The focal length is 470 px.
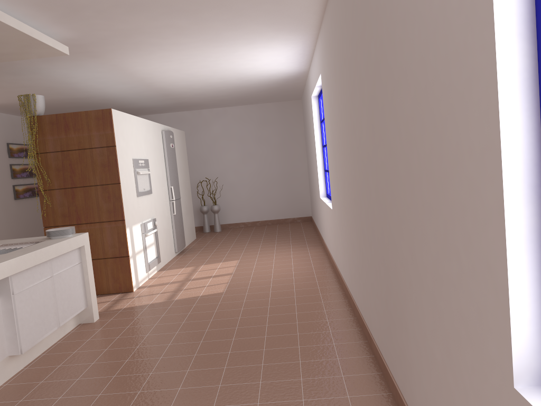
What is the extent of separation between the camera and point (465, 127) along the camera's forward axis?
117cm

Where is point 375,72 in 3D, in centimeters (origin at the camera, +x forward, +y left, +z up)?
(217, -49, 61)

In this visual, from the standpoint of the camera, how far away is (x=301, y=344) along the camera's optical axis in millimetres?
3216

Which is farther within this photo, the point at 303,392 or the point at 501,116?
the point at 303,392

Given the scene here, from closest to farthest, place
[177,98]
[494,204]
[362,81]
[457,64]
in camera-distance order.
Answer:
[494,204], [457,64], [362,81], [177,98]

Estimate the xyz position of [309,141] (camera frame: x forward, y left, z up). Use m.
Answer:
(8.15, -0.68, 1.06)

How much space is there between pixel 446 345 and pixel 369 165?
1265 mm

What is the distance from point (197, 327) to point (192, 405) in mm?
1271

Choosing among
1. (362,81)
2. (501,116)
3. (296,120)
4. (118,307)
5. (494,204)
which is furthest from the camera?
(296,120)

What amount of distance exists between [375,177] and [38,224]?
25.3ft

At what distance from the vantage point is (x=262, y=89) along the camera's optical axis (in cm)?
780

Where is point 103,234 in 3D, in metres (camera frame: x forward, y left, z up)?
(5.10, 1.82, -0.35)

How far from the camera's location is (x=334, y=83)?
3777 millimetres

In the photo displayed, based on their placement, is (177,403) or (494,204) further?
(177,403)

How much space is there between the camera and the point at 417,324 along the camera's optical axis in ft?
6.01

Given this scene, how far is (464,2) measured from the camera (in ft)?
3.65

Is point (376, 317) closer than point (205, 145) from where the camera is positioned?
Yes

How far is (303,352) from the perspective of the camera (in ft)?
10.1

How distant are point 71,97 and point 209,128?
327 cm

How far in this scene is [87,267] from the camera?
4132mm

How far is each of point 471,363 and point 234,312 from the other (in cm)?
298

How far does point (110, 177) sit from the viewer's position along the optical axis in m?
5.04

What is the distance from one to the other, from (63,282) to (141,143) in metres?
2.60
